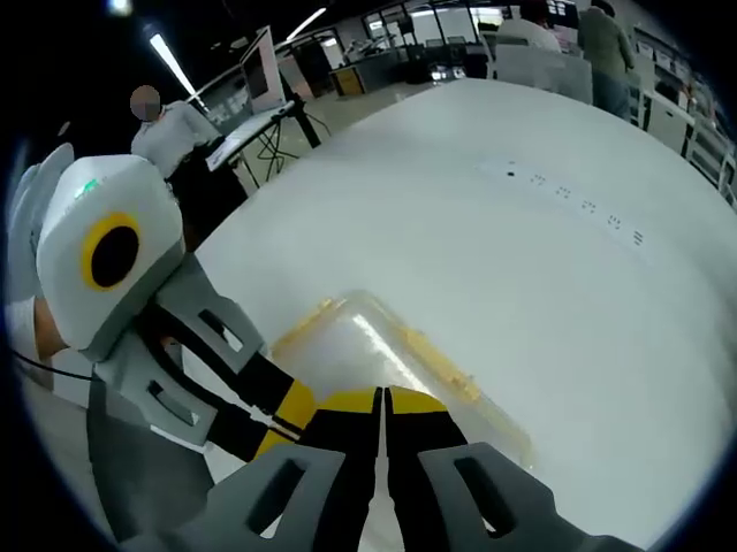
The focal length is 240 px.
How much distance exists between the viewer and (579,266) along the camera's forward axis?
0.635ft

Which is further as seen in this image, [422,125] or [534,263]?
[422,125]

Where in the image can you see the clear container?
[392, 368]

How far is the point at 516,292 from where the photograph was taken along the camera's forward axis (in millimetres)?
208

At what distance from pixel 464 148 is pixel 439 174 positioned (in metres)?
0.09

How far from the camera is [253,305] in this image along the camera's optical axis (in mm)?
312

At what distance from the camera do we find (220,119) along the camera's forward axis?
11.282ft

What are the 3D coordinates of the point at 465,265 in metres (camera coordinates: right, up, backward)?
(0.091, 0.015, -0.243)

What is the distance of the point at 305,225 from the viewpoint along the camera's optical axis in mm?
374

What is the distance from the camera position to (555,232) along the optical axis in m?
0.22

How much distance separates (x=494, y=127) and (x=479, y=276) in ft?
1.24

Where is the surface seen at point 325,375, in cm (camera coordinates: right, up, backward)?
(-5.2, -9.4, -22.3)

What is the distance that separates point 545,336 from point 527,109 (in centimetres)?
58.5

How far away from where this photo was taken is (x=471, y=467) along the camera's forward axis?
0.05 meters

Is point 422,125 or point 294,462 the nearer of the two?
point 294,462

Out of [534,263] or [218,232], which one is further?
[218,232]

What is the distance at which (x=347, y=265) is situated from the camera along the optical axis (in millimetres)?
296

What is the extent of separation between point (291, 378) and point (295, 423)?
24 millimetres
